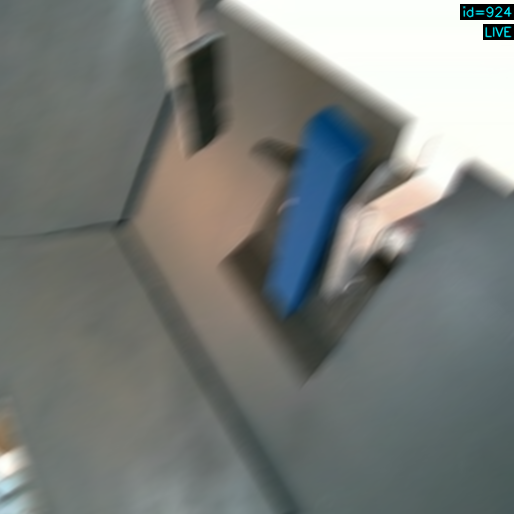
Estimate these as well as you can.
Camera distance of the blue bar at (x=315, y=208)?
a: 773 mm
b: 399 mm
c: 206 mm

c

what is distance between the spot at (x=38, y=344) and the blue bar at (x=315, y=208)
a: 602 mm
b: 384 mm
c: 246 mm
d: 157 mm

b

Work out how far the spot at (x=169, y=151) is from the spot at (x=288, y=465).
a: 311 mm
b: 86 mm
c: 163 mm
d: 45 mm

a

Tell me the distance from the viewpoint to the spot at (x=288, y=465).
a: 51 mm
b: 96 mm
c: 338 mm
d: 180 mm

c

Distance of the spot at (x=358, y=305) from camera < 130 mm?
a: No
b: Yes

a

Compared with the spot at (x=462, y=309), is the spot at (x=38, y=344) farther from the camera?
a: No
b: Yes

b

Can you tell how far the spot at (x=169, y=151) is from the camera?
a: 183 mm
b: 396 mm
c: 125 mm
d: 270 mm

b

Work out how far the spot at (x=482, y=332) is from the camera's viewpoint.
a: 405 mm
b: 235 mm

b

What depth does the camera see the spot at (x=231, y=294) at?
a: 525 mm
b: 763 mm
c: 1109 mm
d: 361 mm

d

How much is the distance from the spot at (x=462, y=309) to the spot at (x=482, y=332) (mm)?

17 mm

